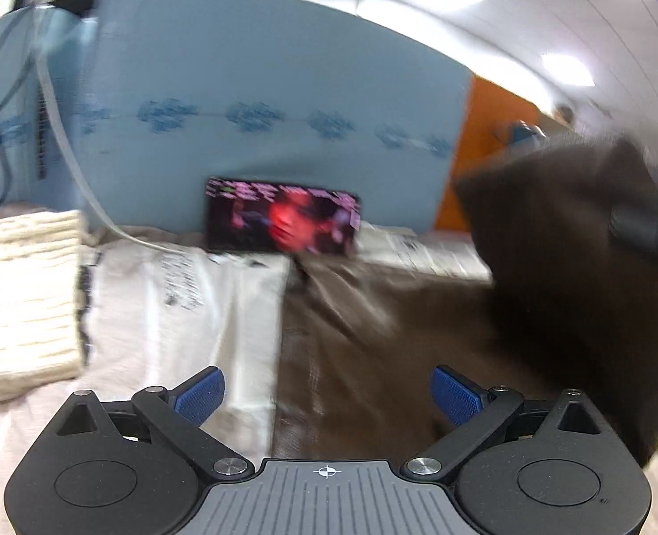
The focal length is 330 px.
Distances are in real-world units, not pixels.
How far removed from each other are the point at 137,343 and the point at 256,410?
8.8 cm

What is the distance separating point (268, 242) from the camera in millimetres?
322

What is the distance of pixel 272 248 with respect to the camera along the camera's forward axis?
0.324 meters

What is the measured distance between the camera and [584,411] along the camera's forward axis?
0.221 feet

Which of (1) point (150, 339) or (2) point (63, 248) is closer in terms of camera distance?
(1) point (150, 339)

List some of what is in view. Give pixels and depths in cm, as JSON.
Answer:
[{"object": "blue panel", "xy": [261, 73], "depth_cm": 27.3}]

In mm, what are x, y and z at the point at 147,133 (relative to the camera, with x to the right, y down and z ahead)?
(-163, -124, 249)

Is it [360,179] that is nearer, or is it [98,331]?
[98,331]

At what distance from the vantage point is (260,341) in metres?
0.203

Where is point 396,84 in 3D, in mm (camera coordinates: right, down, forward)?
(79, -218, 345)

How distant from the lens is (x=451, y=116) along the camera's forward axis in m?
0.404

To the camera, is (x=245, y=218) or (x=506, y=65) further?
(x=506, y=65)

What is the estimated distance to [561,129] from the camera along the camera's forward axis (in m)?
0.488

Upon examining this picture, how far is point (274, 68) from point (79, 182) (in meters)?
0.213

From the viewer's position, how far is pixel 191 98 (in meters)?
0.254

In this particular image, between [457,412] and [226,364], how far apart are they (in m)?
0.129

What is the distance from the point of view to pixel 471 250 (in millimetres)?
473

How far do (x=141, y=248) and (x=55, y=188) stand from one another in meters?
0.143
